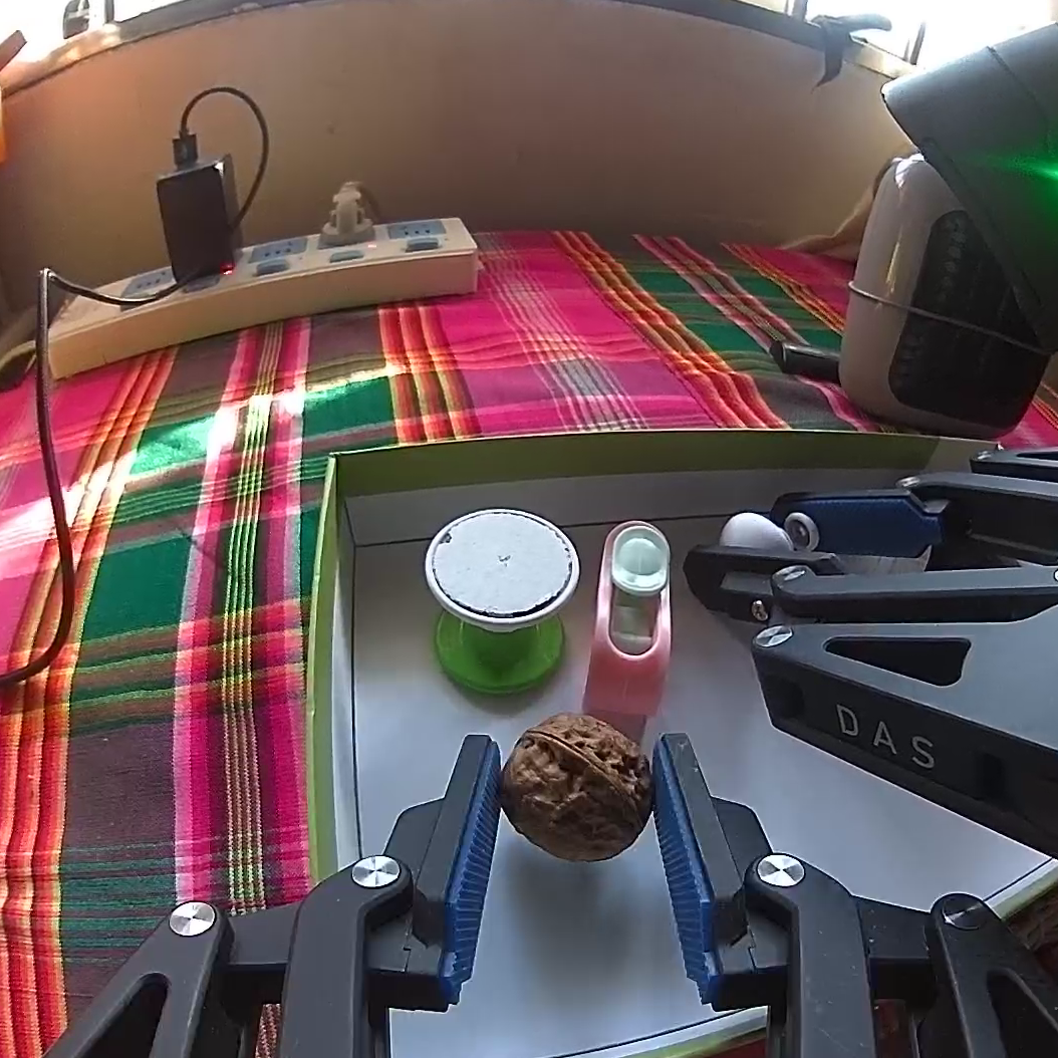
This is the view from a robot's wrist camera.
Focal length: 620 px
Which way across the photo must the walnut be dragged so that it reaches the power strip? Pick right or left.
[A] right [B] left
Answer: B
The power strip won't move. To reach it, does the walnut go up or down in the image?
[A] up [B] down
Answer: A
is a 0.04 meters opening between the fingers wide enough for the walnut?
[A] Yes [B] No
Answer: A
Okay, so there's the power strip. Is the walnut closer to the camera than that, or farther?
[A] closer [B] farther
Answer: A
